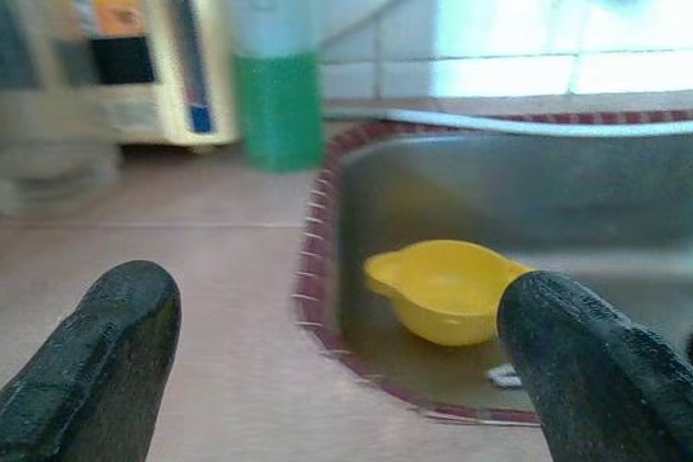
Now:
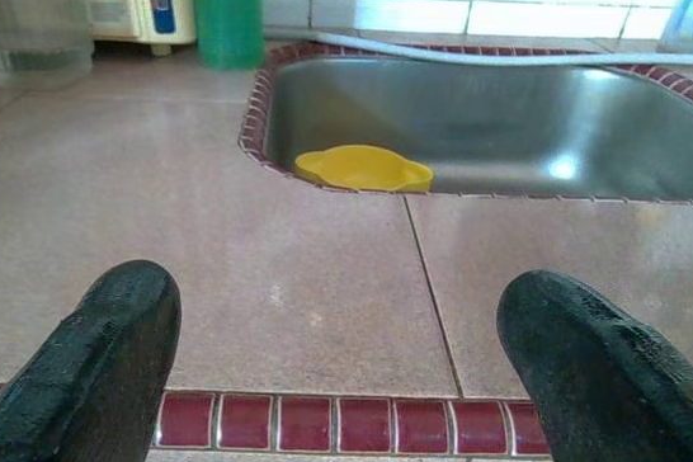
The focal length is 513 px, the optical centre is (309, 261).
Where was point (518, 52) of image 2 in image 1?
[647, 116]
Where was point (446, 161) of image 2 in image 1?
[553, 251]
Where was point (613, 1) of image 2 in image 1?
out of view
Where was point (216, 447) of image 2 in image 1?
out of view
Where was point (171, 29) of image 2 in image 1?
[211, 128]
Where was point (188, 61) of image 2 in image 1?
[232, 161]
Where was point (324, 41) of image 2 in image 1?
[397, 119]
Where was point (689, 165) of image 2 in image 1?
out of view
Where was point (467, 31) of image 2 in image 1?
[576, 90]
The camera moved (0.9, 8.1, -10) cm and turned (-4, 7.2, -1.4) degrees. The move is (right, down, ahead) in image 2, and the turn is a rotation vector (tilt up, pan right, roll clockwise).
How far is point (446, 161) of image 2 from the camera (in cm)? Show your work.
Match in image 1: (553, 251)
Lens distortion: small
Corrected for the turn = (553, 251) rotated by (4, -7.2, 1.4) degrees = (479, 221)
Disparity in y = 221 - 161 = 60 px
Pixels from centre = 221 - 261 = -40 px
Depth = (focal length * move down - pixels from centre * move ahead) / disparity = (513 * 8.1 - (-40) * (-10)) / 60 = (4155.3 - 400) / 60 = 3755.3 / 60 = 62.6 cm
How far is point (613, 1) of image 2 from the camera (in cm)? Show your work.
Match in image 1: out of view, so can't triangulate
Depth by eye: about 60.3 cm
